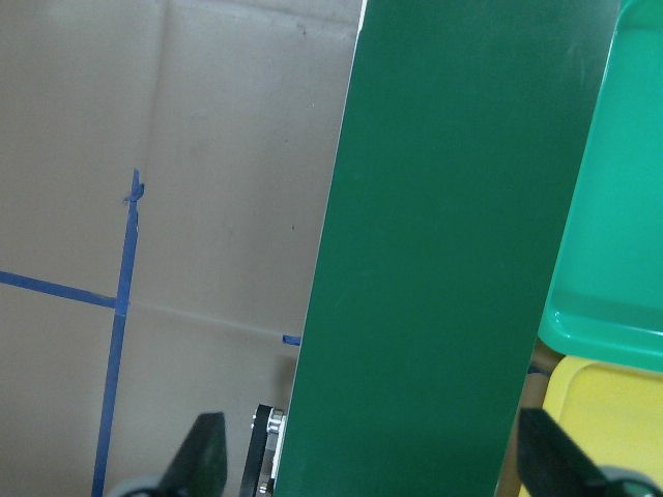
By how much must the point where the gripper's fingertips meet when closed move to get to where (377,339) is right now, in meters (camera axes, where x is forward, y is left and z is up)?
(0.150, -0.015, -0.001)

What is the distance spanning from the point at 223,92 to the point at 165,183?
86 millimetres

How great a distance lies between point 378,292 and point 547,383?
178 millimetres

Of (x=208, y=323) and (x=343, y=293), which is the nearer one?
(x=343, y=293)

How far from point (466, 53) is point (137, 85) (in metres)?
0.25

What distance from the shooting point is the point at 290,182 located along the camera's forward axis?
1.236 feet

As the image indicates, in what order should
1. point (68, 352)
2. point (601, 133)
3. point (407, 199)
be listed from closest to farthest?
point (407, 199)
point (601, 133)
point (68, 352)

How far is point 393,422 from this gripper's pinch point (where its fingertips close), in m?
0.17

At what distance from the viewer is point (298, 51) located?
1.192ft

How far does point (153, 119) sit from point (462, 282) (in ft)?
0.87

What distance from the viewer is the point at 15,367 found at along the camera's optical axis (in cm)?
41.5

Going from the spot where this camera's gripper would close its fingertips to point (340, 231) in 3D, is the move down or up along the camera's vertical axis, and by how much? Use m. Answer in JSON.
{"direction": "up", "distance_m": 0.069}

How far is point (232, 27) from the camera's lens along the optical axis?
1.195ft

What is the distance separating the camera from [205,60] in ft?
1.21

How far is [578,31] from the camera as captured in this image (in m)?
0.28

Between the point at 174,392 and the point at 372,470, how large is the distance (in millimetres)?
185

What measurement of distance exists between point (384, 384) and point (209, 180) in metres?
0.21

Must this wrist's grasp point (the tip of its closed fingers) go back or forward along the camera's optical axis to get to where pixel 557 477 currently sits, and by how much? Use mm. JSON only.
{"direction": "back", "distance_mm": 40}

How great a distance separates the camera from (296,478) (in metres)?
0.33

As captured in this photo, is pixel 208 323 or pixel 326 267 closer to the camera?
pixel 326 267

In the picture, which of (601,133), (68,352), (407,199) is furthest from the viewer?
(68,352)

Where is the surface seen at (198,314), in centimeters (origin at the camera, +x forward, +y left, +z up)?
(39.7, 11.5, -5.7)

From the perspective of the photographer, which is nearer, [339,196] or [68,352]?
[339,196]

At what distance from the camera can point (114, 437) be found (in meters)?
0.42

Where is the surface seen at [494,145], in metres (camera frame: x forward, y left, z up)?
(0.290, -0.095, 0.060)

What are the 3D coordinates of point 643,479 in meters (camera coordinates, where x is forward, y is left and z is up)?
(0.385, -0.248, -0.191)

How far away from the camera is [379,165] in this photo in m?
0.29
